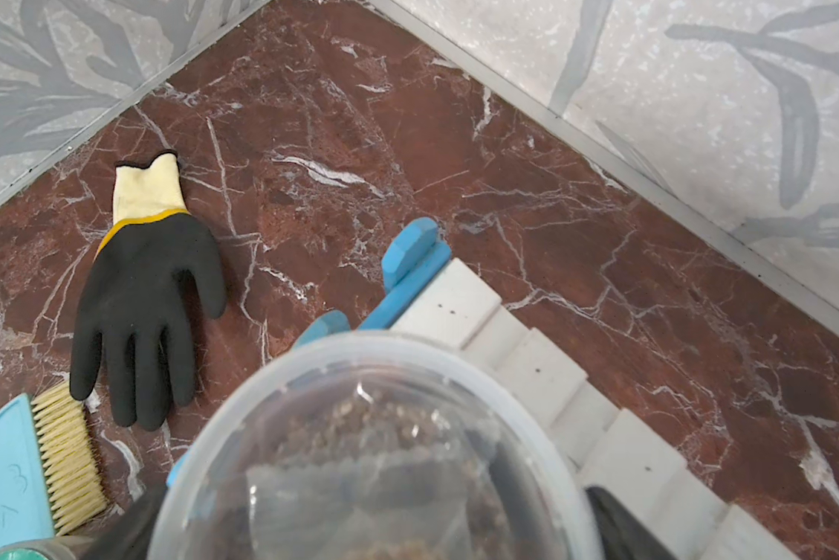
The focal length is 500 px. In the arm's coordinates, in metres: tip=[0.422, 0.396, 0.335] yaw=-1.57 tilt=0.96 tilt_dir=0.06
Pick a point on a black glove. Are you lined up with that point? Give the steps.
Black glove: pixel (159, 245)
Where the gripper would land, going straight down: (408, 510)
Gap right in the image ≈ -0.222 m
Gap up in the image ≈ 0.196 m
Image right, in the arm's axes = (cos(yaw), sin(yaw)) = (cos(-1.57), sin(-1.57)) = (0.001, -1.000)
Image up, in the arm's axes = (-sin(yaw), cos(yaw)) = (1.000, 0.001)
Move = gap right × image right + gap up × image up = -0.222 × (0.001, -1.000) + 0.196 × (1.000, 0.001) = (0.196, 0.222) m
New position = tip + move = (0.422, 0.396) + (0.196, 0.222) = (0.618, 0.618) m
Distance to move = √(0.196² + 0.222²) = 0.296 m
Lined up (within 0.02 m)? 0.296 ≥ 0.02, so no
